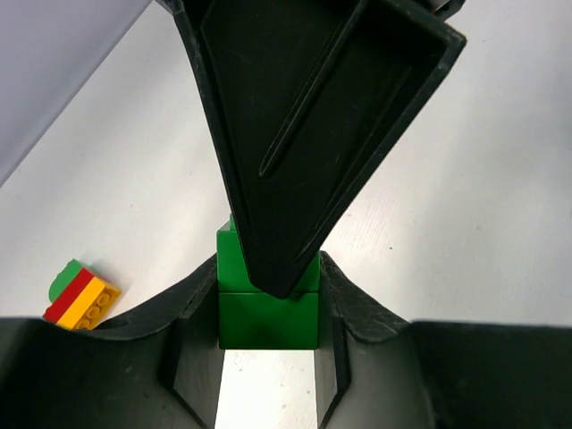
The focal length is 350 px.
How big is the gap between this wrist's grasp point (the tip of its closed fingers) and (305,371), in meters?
0.22

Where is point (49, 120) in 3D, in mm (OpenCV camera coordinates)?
(-368, -158, 546)

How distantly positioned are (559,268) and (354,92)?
35.1 cm

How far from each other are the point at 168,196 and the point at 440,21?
40.5 centimetres

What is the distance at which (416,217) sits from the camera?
14.52 inches

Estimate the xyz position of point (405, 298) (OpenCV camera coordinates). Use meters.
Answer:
(0.119, 0.076, 0.337)

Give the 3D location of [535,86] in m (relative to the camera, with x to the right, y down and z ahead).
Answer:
(0.302, -0.159, 0.410)

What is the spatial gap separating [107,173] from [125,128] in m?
0.08

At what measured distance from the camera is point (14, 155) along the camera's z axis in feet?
1.72

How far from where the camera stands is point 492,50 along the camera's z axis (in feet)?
1.46

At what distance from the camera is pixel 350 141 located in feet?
0.28

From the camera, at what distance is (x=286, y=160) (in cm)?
8.8

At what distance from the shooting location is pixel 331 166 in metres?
0.09

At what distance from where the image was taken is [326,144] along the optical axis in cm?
8.7

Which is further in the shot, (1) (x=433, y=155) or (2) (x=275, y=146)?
(1) (x=433, y=155)

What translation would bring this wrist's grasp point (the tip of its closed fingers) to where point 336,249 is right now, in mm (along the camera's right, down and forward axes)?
(63, 14, 220)

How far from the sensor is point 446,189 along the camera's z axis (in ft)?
1.23

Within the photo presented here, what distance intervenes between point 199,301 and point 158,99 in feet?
1.61

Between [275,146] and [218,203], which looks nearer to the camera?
[275,146]

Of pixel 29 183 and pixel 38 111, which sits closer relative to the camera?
pixel 29 183

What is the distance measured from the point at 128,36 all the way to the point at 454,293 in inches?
24.96

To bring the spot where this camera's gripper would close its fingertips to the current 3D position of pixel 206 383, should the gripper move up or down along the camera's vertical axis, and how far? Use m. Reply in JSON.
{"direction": "down", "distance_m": 0.031}

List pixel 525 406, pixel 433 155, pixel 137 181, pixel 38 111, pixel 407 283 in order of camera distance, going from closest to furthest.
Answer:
1. pixel 525 406
2. pixel 407 283
3. pixel 433 155
4. pixel 137 181
5. pixel 38 111

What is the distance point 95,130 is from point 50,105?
12.2 cm

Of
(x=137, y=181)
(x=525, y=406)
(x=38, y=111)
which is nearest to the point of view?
(x=525, y=406)

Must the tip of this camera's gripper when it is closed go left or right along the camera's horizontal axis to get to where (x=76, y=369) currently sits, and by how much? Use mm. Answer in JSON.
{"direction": "left", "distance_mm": 21}

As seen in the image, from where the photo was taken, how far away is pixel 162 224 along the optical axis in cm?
42.0
